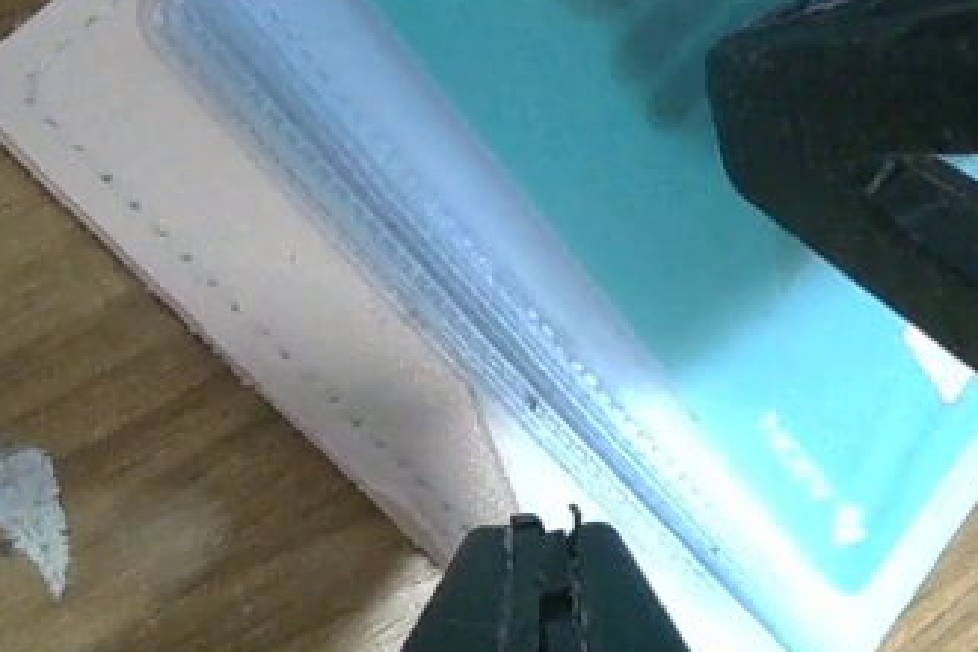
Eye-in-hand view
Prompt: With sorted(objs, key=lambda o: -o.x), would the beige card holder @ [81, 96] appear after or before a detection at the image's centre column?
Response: After

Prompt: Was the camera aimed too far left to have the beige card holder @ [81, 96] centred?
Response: No

